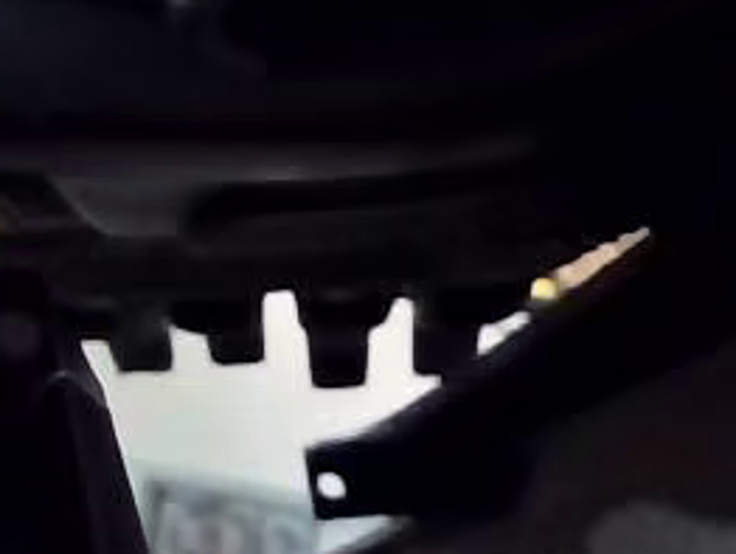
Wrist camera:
measured depth of the spot at (x=110, y=277)	7.9 centimetres.
the spot at (x=493, y=144) depth estimate	6.5 centimetres.
larger camera distance the spot at (x=282, y=206) or the spot at (x=647, y=535)	The spot at (x=647, y=535).
distance from camera to the spot at (x=521, y=234)	8.0 centimetres.
the spot at (x=568, y=544) depth (from camera)	13.5 centimetres.
true distance the spot at (x=647, y=535) to the spot at (x=493, y=144)	9.1 centimetres.
